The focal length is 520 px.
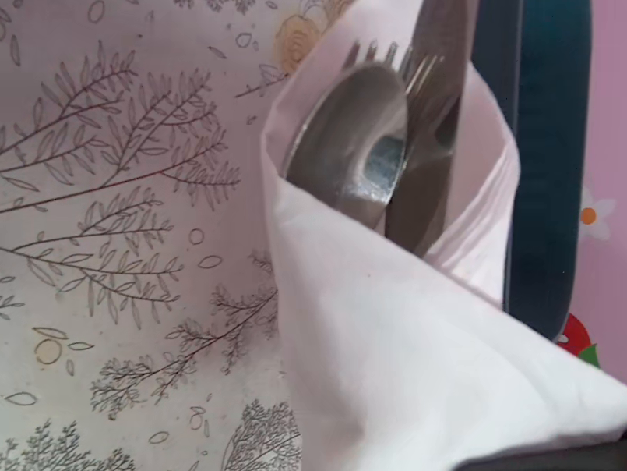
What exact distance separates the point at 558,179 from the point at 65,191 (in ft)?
1.16

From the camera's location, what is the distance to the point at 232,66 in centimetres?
21.0

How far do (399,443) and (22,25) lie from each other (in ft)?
0.47

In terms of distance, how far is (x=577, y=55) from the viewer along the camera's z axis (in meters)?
0.39

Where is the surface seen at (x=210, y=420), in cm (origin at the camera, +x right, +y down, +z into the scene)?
(-4.1, 7.0, 20.7)

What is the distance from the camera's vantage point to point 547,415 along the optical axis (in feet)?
0.45

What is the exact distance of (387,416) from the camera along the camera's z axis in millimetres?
115

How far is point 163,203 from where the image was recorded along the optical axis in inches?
7.42

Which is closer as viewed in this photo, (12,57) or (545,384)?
(545,384)

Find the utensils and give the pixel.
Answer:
[375,145]

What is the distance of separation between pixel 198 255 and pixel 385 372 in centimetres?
10.8

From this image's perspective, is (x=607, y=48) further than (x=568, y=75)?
Yes

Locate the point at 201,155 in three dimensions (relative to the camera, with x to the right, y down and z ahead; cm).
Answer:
(-4.1, -2.6, 20.0)

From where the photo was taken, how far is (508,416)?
0.13 m

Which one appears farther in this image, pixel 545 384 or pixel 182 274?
pixel 182 274

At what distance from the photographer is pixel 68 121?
0.16 meters

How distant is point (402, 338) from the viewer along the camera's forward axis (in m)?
0.11

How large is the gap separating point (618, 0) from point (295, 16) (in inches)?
19.39
